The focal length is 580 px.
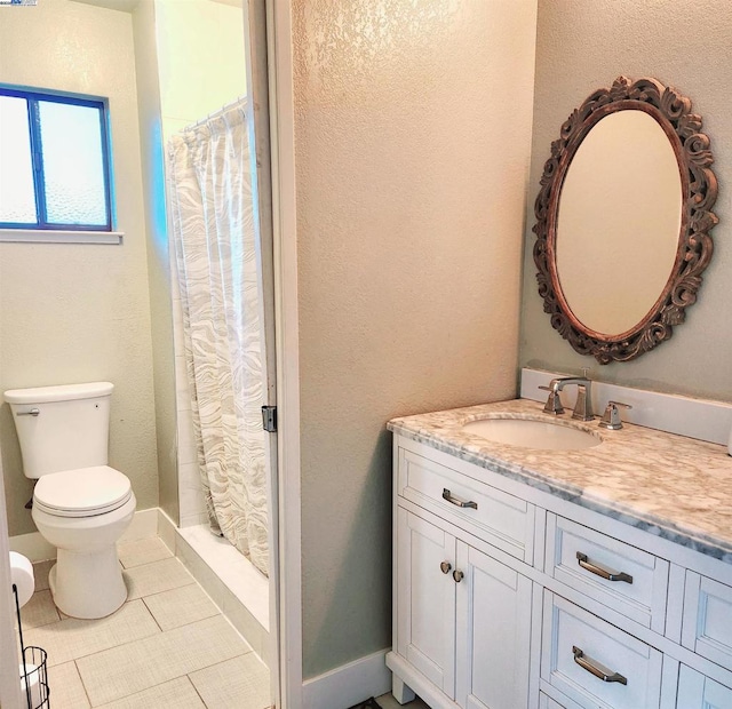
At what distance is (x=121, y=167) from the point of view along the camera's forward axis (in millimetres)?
2730

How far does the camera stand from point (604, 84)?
173 cm

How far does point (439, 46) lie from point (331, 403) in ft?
3.61

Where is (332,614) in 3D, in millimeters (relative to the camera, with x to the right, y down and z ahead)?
(-101, 782, 1743)

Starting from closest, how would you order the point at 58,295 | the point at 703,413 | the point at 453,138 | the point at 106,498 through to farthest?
the point at 703,413
the point at 453,138
the point at 106,498
the point at 58,295

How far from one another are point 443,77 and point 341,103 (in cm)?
37

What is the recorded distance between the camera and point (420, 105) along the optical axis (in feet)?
5.60

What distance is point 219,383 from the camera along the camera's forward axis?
2518 mm

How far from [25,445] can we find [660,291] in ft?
8.23

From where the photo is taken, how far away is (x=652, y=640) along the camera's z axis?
107 cm

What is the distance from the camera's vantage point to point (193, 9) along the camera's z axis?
2.50 m

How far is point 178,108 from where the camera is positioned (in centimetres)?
249

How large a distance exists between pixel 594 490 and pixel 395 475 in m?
0.70

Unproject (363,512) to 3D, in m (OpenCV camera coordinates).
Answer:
(-0.01, 0.48, 1.77)

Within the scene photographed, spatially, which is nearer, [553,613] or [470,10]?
[553,613]

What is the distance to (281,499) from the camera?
64.7 inches

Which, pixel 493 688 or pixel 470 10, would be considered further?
pixel 470 10

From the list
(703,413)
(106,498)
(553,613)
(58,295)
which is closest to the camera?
(553,613)

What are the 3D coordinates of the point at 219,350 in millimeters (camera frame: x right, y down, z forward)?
(-626, -17, 2471)

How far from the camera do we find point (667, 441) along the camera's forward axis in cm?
152

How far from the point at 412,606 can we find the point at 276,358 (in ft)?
2.75

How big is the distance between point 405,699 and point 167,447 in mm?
1598
